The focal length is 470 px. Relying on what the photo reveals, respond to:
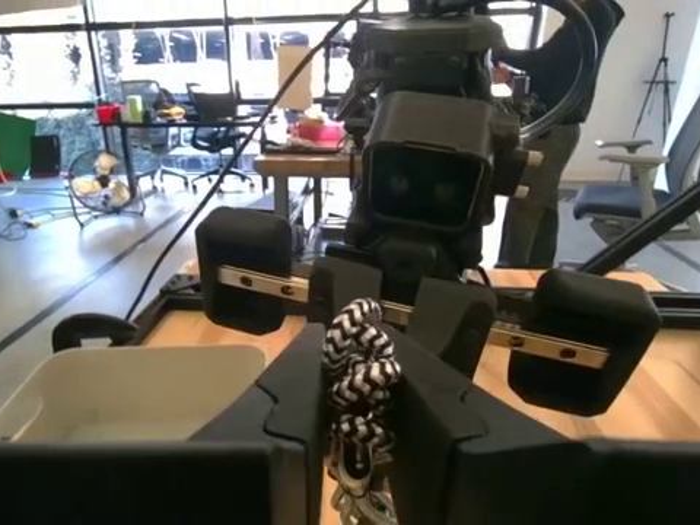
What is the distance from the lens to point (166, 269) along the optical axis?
2.797 metres

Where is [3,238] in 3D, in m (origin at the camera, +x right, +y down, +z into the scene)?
(-2.625, -0.184, 3.331)

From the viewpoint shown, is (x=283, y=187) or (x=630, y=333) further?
(x=283, y=187)

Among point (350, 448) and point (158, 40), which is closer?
point (350, 448)

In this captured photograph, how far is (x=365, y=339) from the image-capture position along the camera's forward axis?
93 millimetres

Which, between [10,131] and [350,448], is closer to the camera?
[350,448]

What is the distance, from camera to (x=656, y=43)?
3532 mm

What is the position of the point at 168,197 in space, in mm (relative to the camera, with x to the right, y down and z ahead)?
(-1500, -535, 3778)

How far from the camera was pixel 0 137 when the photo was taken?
345.7 cm

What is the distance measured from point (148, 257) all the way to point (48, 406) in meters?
2.844

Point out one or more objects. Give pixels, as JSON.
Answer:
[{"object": "cable", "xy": [358, 350]}]

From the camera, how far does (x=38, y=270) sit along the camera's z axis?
2806mm

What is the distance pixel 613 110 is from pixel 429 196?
412.1 cm

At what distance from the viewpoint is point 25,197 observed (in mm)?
3690

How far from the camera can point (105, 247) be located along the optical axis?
3.174m

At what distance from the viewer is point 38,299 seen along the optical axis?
2.429 m

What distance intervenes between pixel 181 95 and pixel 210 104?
0.903ft

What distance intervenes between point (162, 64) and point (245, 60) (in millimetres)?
653
